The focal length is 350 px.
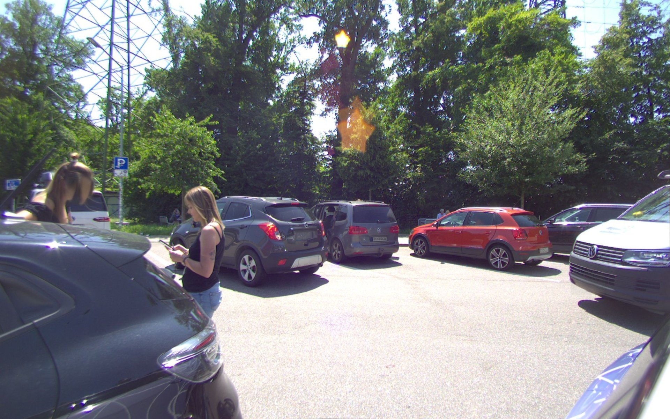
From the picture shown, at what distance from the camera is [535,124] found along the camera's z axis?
17.7 meters

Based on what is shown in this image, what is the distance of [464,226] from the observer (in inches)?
361

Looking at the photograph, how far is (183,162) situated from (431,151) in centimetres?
1671

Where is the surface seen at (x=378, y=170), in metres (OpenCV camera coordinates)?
(2.65, -1.84, 19.00)

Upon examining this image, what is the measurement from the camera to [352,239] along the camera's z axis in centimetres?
871

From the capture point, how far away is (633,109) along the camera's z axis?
2039 centimetres

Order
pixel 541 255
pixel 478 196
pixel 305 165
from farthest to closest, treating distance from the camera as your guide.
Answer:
pixel 305 165, pixel 478 196, pixel 541 255

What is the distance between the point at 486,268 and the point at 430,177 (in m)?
16.9

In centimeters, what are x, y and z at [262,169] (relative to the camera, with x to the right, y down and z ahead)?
(-526, -266, 2681)

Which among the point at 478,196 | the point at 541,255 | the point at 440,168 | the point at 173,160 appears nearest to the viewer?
the point at 541,255

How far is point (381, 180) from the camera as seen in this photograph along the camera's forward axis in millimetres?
18372

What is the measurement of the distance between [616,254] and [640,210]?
128cm

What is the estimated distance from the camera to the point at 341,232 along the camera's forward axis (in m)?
9.07

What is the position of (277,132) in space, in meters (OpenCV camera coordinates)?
(-4.26, -5.63, 27.95)

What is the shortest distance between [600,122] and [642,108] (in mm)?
3434

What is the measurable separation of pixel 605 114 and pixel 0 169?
137 ft

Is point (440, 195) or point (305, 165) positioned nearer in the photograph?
point (440, 195)

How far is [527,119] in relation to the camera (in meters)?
18.8

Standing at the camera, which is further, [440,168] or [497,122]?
[440,168]

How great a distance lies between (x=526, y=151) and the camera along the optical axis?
16.6 metres

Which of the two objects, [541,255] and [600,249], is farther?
[541,255]

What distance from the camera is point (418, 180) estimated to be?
24285 mm

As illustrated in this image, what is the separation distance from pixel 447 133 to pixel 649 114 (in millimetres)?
12592
